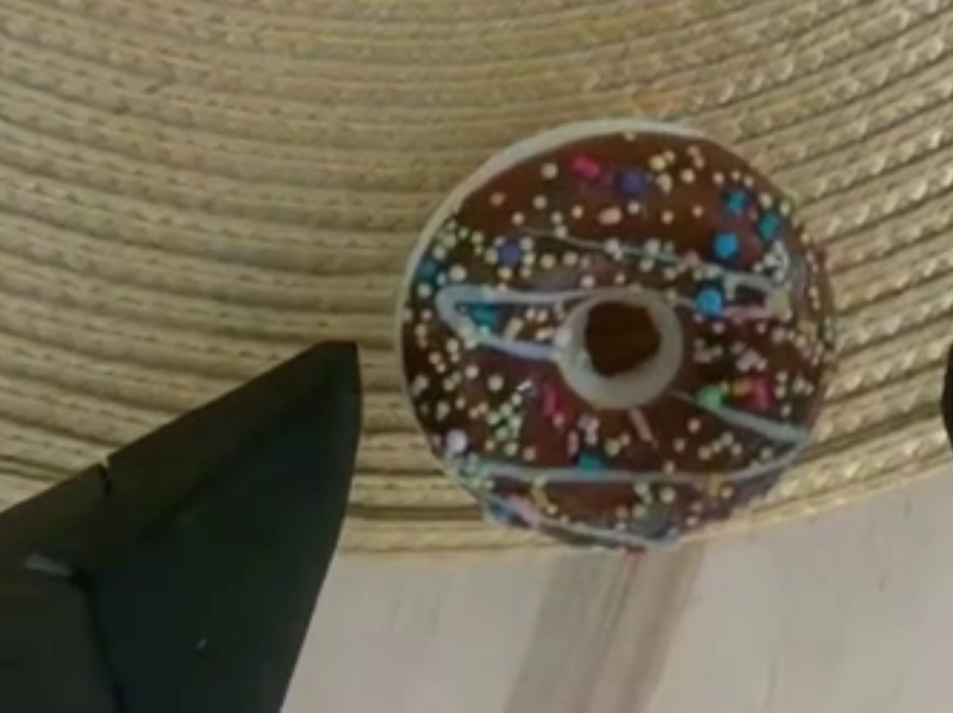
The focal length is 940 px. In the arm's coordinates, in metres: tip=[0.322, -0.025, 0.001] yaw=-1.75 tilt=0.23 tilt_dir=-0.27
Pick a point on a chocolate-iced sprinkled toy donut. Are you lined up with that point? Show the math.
Chocolate-iced sprinkled toy donut: at (613, 293)
Spot straight below the gripper: (679, 391)
Error right in the picture ≈ -0.009 m
Error up in the picture ≈ 0.014 m
Picture right, in the arm's axes = (cos(yaw), sin(yaw)) = (cos(-1.75), sin(-1.75)) = (-0.178, -0.984)
Picture up, in the arm's axes = (-sin(yaw), cos(yaw)) = (0.984, -0.178)
Move = error right * picture right + error up * picture up = -0.009 * (-0.178, -0.984) + 0.014 * (0.984, -0.178) = (0.015, 0.006) m
Target = tip + move = (0.322, -0.025) + (0.015, 0.006) = (0.337, -0.019) m
Distance to move = sqrt(0.015^2 + 0.006^2) = 0.016 m
Lined up (within 0.02 m)? 0.016 < 0.02, so yes
